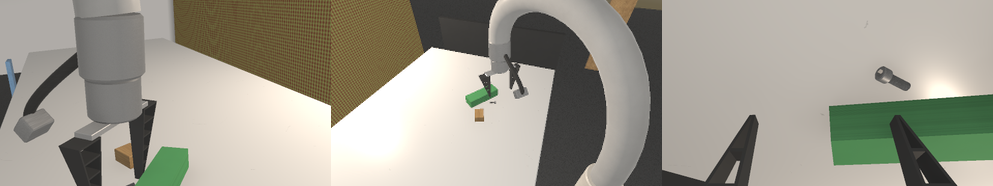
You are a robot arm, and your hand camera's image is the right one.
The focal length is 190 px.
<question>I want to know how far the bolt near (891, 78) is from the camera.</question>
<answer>The image puts the bolt near (891, 78) at a depth of 11.6 cm.</answer>
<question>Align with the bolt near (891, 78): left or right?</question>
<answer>The lateral correction needed for the bolt near (891, 78) is to the right.</answer>
